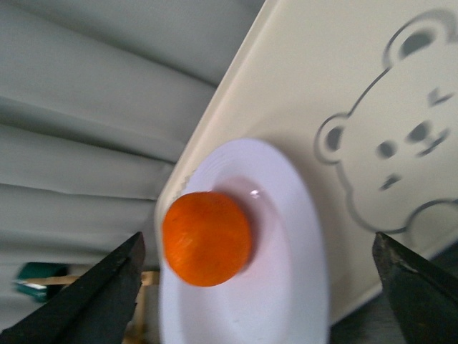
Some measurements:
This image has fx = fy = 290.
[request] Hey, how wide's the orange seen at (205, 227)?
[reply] 6.7 centimetres
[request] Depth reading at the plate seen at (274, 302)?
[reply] 20.7 centimetres
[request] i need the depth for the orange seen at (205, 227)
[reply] 20.1 centimetres
